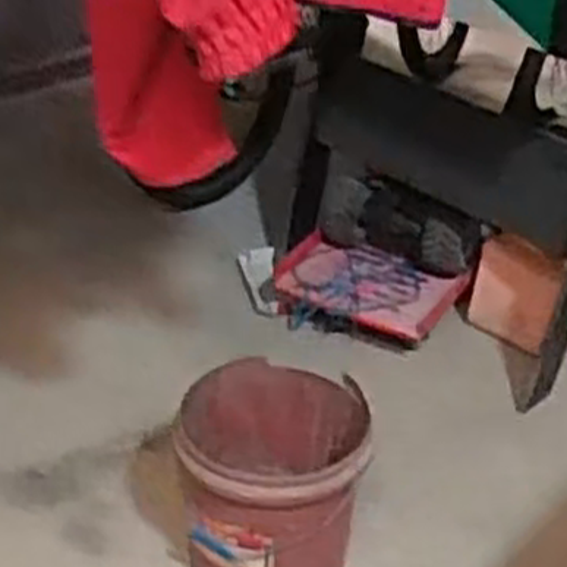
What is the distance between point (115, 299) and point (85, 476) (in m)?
0.603

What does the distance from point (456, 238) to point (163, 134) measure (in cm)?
124.2

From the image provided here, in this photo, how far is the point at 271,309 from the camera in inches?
89.52

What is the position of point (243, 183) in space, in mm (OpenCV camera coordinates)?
(-87, -219, 2529)

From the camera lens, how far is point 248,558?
4.988ft

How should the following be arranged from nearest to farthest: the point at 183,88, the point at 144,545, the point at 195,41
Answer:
the point at 195,41 → the point at 183,88 → the point at 144,545

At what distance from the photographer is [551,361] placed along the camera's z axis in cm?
207.9

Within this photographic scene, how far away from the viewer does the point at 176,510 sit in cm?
172.9

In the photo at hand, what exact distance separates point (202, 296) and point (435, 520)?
74.8cm

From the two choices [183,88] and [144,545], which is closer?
[183,88]

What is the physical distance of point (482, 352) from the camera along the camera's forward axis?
7.332ft

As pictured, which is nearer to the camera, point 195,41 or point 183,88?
point 195,41

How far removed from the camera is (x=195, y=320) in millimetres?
2289

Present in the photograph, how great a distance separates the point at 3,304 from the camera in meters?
2.276

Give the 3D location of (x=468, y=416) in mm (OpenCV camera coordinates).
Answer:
(331, 239, 2037)

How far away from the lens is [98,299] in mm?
2336

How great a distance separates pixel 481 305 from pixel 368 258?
0.251 m

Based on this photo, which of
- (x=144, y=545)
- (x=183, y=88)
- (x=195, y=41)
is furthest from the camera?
(x=144, y=545)

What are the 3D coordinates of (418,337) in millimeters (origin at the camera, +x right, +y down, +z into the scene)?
(261, 105, 2204)

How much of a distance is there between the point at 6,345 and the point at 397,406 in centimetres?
79.4

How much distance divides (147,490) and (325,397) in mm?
346

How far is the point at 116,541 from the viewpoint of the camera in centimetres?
167.8
